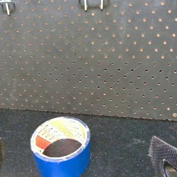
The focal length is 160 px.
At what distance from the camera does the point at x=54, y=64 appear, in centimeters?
Its depth is about 33.3 cm.
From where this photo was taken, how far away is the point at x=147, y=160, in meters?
That's 0.264 m.
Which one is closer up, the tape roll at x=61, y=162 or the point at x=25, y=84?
Going with the tape roll at x=61, y=162.
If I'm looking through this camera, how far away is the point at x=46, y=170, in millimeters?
Somewhere near 220 mm.
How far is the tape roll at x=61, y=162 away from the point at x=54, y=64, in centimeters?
19.7 cm
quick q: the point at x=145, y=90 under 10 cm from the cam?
nope
